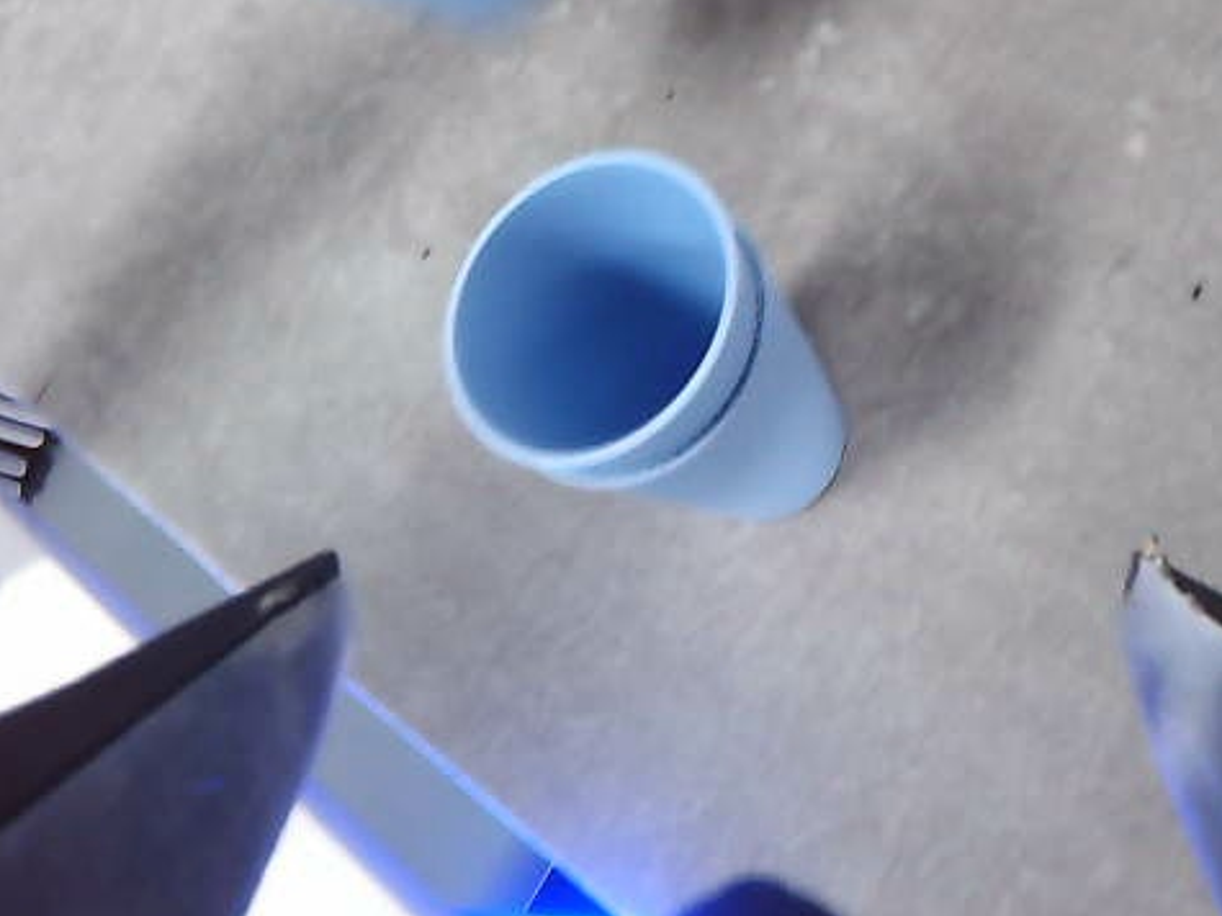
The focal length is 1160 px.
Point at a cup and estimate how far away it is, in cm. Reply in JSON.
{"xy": [629, 351], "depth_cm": 36.9}
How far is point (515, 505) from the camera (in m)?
0.428
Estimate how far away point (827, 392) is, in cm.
37.0
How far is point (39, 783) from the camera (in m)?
0.081
